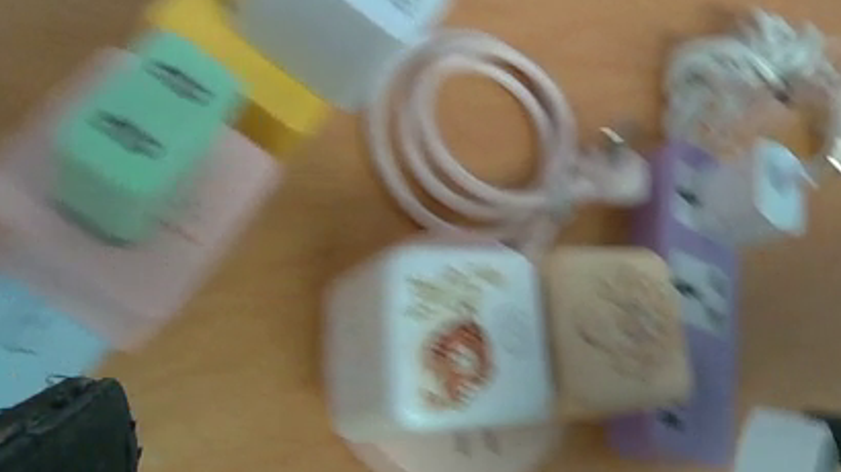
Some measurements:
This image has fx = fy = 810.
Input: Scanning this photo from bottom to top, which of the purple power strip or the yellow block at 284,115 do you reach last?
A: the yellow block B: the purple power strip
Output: A: the yellow block
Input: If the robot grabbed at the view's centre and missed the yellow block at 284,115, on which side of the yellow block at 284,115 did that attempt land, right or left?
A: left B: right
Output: B: right
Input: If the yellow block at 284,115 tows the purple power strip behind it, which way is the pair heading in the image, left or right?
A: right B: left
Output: B: left
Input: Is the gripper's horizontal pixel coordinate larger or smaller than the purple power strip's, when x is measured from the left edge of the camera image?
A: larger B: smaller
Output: B: smaller
